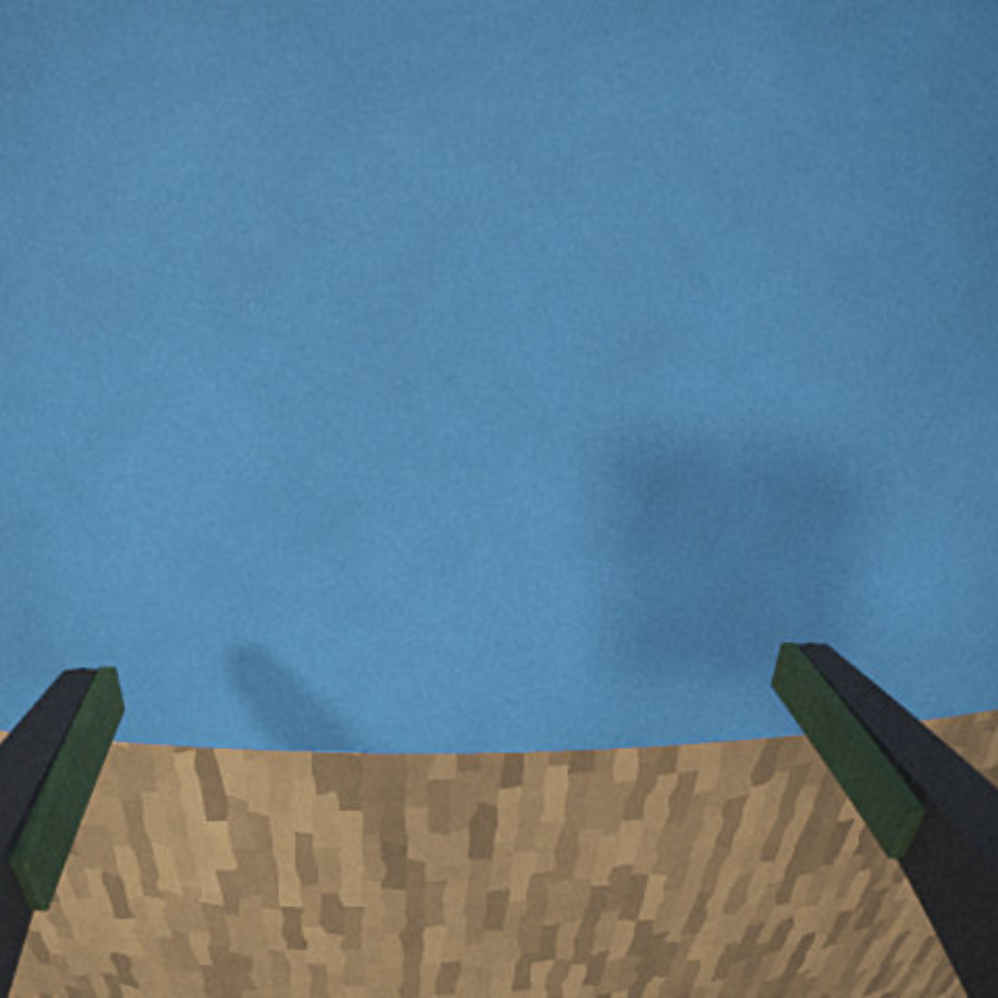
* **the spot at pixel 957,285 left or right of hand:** right
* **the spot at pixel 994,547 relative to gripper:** right by 100 millimetres / up by 3 millimetres / forward by 25 millimetres
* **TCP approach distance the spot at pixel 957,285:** 27 millimetres
